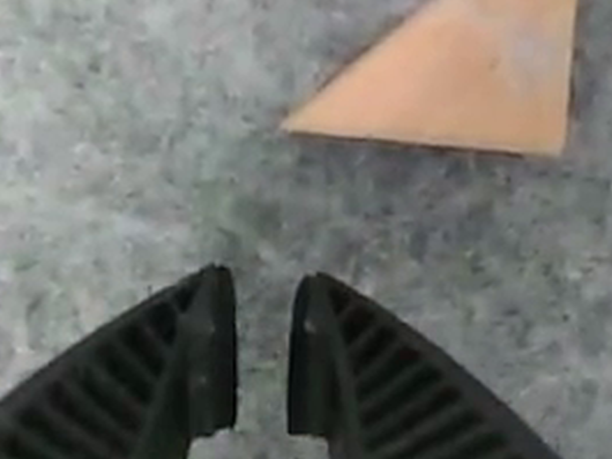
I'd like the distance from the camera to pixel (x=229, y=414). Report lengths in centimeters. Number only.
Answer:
12.1
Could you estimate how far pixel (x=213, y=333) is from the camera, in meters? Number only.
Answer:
0.114
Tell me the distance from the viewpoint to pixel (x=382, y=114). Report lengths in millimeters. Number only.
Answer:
127
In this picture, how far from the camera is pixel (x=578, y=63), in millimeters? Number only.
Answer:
138
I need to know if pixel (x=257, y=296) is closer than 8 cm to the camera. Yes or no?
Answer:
No
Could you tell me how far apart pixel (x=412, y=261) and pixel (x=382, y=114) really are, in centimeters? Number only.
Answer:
2.3
